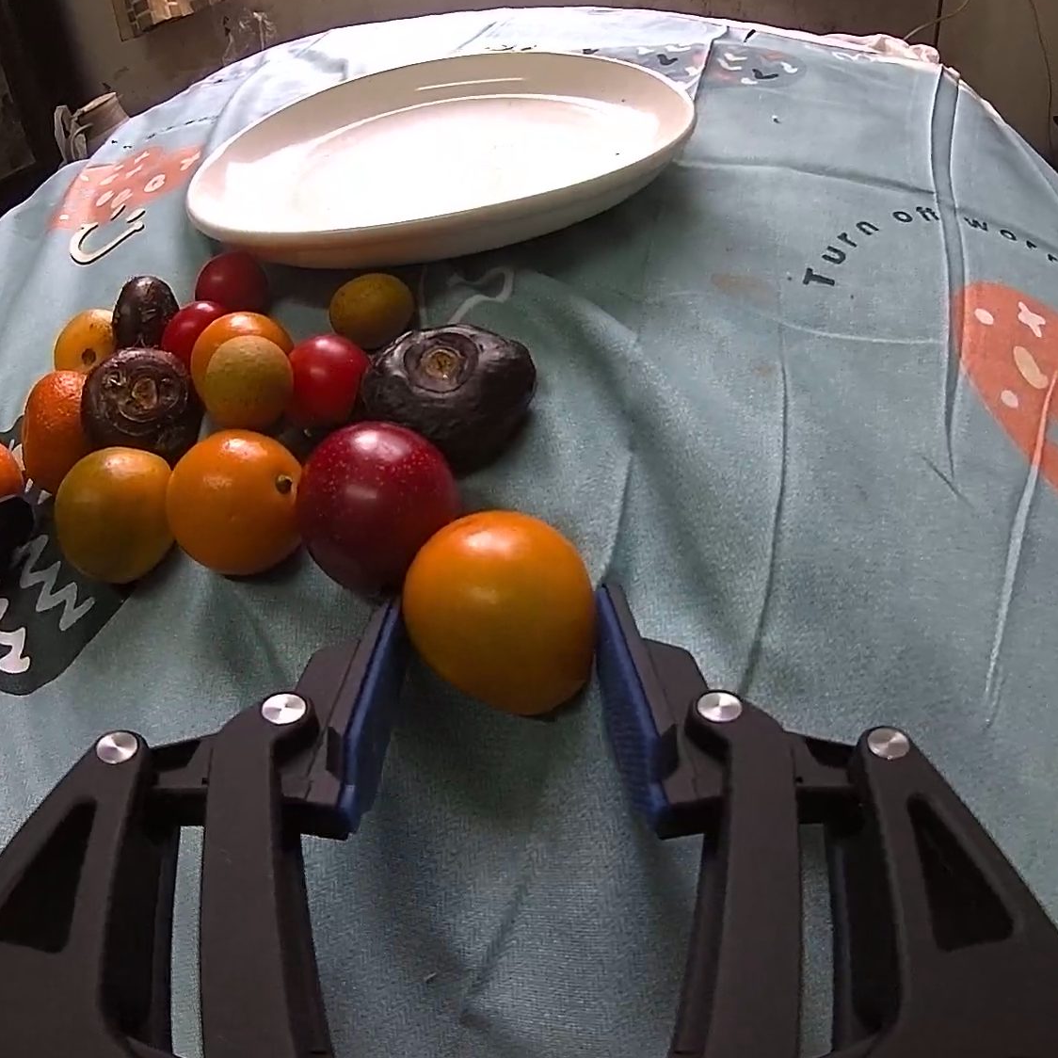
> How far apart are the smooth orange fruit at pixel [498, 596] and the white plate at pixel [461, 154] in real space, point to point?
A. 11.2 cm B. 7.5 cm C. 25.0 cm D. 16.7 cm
C
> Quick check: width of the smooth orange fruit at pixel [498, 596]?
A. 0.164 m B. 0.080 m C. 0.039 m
C
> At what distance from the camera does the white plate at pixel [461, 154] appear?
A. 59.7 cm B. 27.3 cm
B
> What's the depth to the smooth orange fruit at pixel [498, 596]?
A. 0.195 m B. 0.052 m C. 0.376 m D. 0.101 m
D
